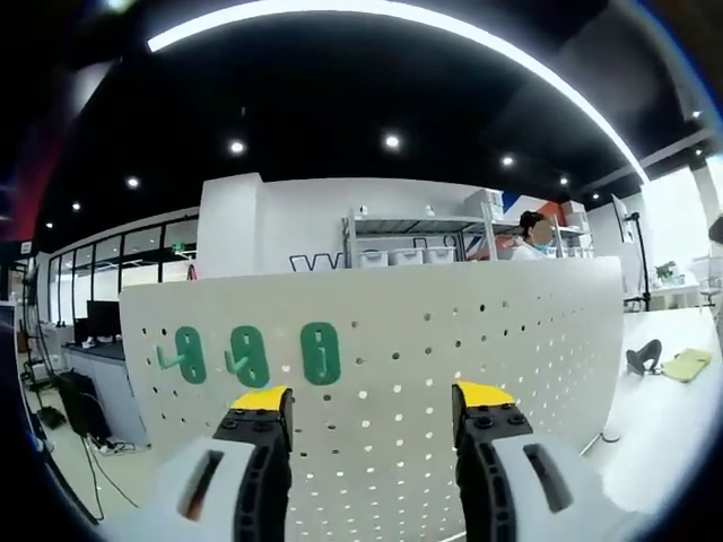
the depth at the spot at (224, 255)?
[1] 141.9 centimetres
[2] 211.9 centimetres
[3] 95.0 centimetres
2

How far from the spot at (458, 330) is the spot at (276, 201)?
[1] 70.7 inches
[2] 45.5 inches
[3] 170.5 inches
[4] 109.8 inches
4

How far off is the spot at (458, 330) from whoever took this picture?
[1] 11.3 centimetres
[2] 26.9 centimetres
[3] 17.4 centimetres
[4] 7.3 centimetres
3

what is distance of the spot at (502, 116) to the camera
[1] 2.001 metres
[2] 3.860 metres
1

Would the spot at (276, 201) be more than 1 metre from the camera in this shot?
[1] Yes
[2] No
1

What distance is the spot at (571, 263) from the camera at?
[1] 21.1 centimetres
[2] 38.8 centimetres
1

